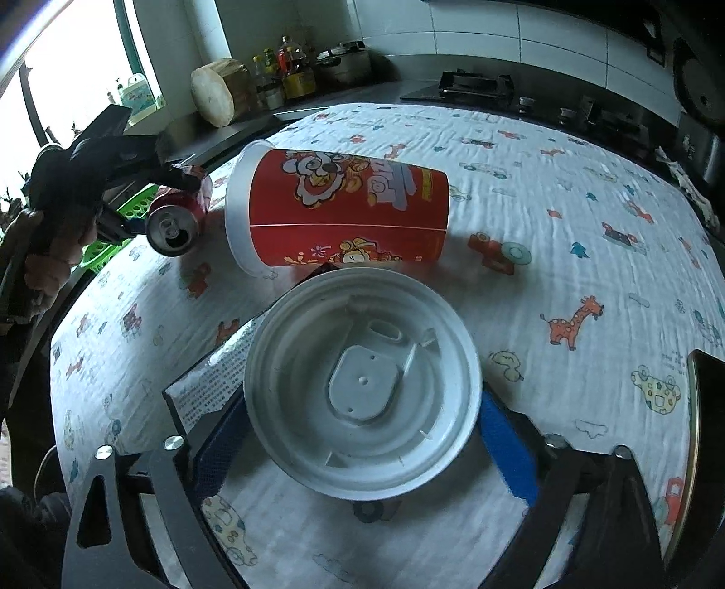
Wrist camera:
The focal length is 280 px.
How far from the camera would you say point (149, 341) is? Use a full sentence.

The depth of point (149, 341) is 17.8 centimeters.

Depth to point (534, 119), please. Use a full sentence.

Point (534, 119) has a depth from the camera of 42.3 centimeters.

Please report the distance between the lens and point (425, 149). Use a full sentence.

Point (425, 149) has a depth from the camera of 28.6 centimeters.

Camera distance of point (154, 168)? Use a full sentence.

Along the camera's viewing axis, point (154, 168) is 16.2 centimeters out.

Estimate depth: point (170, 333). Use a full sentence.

The camera is separated from point (170, 333) by 17.8 centimeters.

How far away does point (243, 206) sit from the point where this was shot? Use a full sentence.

The distance between the lens and point (243, 206) is 13.0 centimeters.

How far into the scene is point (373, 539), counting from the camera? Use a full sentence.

The distance between the lens and point (373, 539) is 8.7 centimeters.

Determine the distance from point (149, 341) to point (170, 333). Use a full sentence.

The estimated distance from point (170, 333) to point (149, 341) is 2.6 centimeters.

